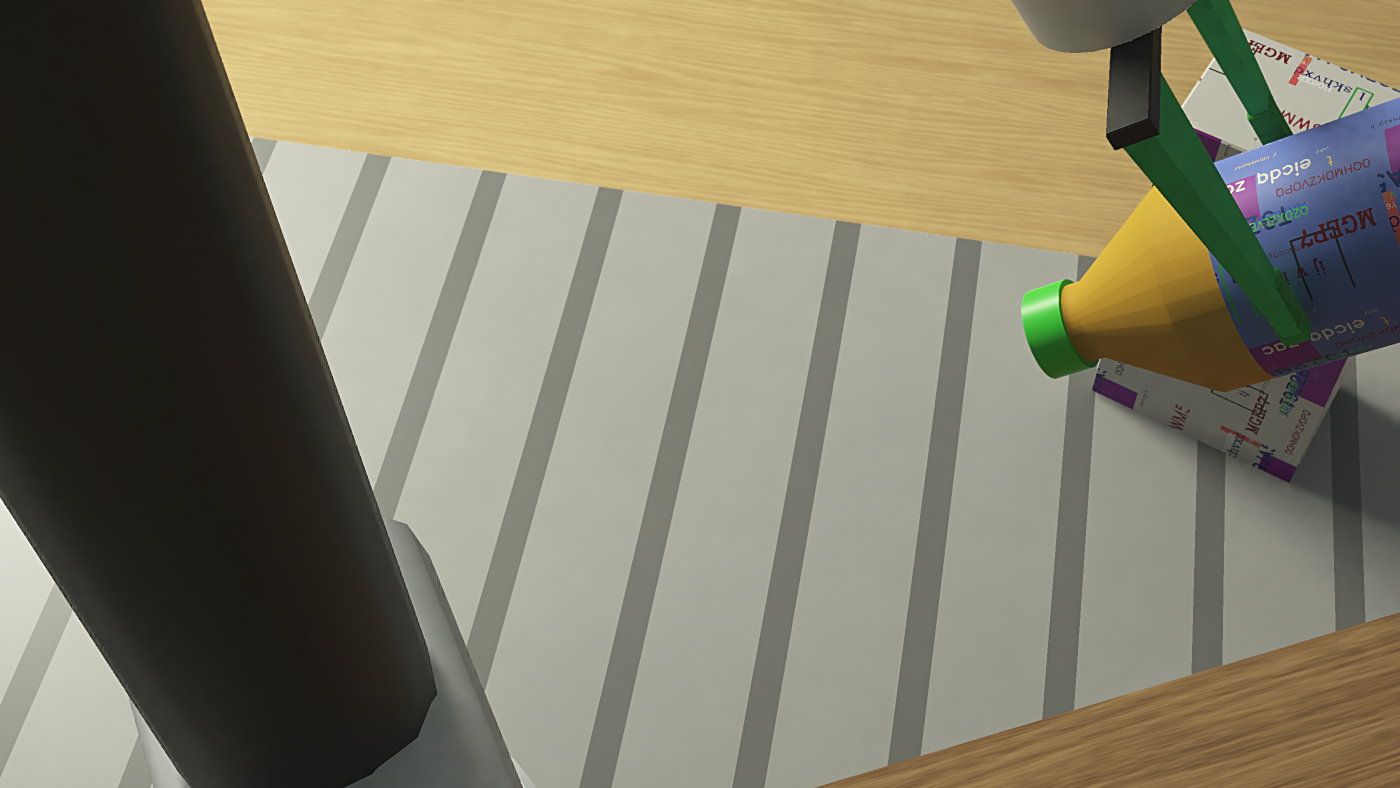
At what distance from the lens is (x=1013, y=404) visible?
819 millimetres

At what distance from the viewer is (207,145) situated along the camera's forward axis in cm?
34.5

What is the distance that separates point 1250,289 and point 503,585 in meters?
0.344

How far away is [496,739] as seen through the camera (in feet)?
1.843

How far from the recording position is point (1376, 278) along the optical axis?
1.769ft

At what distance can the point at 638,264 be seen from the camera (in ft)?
2.833

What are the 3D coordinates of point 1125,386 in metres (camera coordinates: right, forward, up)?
(0.180, 0.810, 0.003)

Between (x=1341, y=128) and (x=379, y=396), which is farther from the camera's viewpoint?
(x=379, y=396)

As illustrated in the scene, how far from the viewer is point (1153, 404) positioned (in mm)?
808

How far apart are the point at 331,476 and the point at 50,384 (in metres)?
0.089

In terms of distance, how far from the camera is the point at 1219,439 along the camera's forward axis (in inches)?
31.52

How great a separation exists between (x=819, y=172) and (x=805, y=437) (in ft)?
3.195

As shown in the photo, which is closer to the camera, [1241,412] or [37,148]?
[37,148]

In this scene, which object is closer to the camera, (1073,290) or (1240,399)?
(1073,290)

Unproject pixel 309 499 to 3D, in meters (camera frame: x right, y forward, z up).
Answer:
(-0.087, 0.425, -0.023)

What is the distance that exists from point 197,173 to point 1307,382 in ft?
1.720

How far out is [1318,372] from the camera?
2.434 ft
